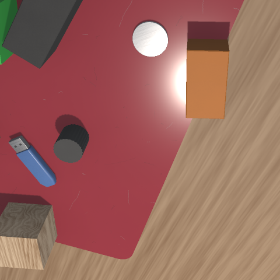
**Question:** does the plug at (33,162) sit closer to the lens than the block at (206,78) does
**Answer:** No

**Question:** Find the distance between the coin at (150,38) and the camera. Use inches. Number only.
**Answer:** 10.8

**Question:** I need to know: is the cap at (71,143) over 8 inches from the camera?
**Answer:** Yes

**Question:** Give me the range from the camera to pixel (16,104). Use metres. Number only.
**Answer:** 0.323

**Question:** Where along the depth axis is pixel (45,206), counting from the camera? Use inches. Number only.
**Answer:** 15.0

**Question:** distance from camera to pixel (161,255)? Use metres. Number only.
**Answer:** 0.405

